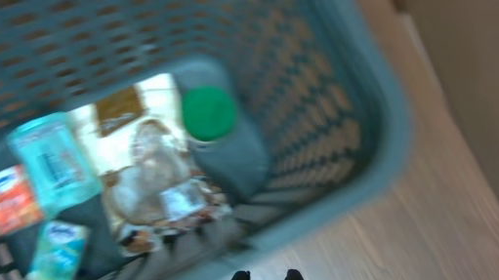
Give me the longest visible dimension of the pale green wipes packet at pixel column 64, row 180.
About 12.2 cm.

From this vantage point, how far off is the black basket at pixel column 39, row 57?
Around 32.5 cm.

